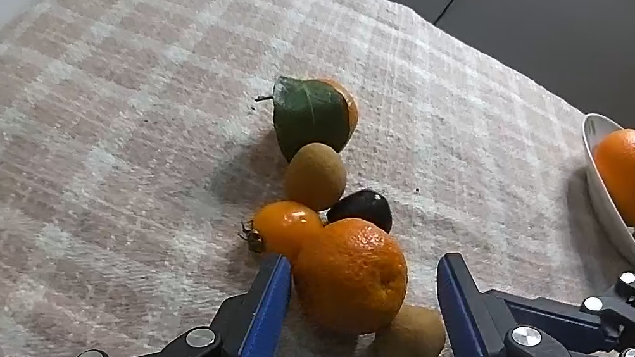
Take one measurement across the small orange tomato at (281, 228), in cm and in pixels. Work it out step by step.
Real size ≈ 2.3 cm
Edges: (261, 251), (303, 205)
Apparent size = √((303 − 261)² + (251 − 205)²) = 62 px
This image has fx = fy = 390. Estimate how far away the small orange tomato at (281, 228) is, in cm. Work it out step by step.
Depth = focal length × real size ÷ apparent size = 390 × 2.3 ÷ 62 = 14.5 cm
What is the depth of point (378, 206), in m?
0.159
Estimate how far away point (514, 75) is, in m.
0.358
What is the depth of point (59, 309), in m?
0.090
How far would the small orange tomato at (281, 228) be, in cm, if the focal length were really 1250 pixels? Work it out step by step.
Depth = focal length × real size ÷ apparent size = 1250 × 2.3 ÷ 62 = 46.4 cm
